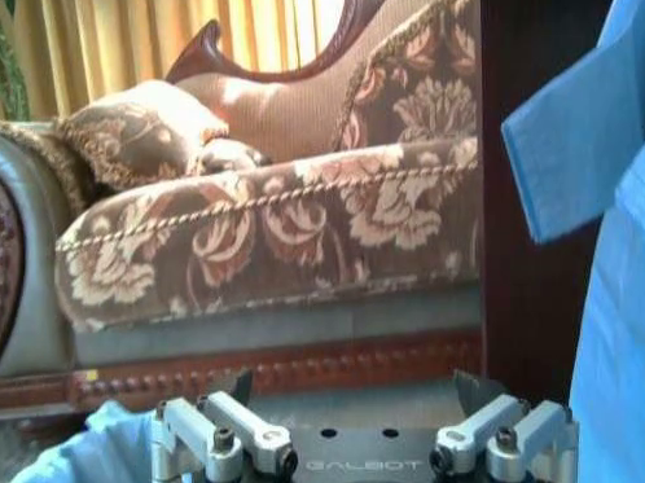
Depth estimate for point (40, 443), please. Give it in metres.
about 1.08 m

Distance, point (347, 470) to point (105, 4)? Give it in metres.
about 2.90 m

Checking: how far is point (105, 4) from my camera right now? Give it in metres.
about 2.48 m

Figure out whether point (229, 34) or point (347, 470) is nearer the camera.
point (347, 470)

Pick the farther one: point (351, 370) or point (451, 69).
point (451, 69)

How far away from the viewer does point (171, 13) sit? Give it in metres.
about 2.47 m

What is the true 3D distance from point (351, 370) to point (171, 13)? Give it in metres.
about 2.15 m

